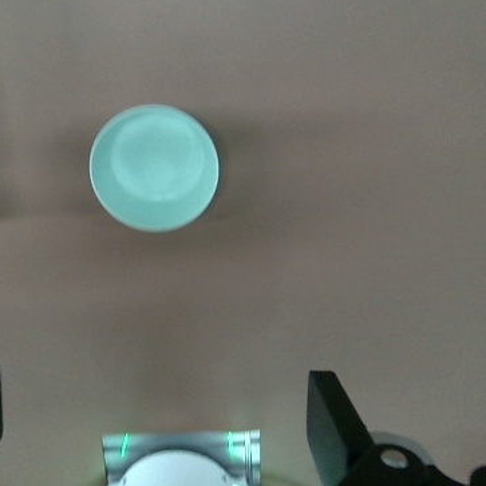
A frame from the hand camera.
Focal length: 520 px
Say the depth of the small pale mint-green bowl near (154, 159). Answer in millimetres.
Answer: It's roughly 524 millimetres from the lens.
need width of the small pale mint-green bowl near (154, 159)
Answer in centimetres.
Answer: I'd estimate 12.4 centimetres.
